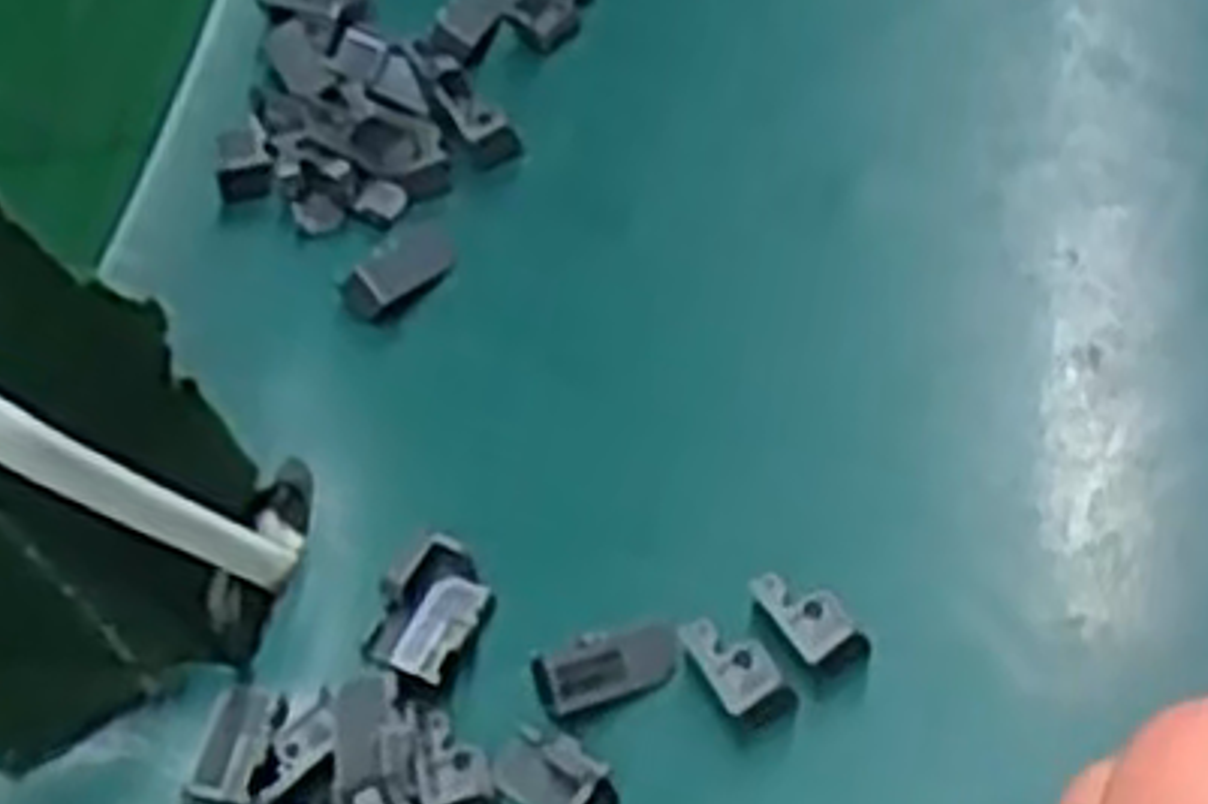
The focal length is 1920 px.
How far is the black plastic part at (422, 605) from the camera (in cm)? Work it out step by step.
Edge pixels: (472, 553), (391, 676)
Real size ≈ 2.5 cm
Size in pixels = √((472 − 391)² + (676 − 553)²) = 147 px
Distance = focal length × real size / size in pixels = 1920 × 2.5 / 147 = 32.7 cm
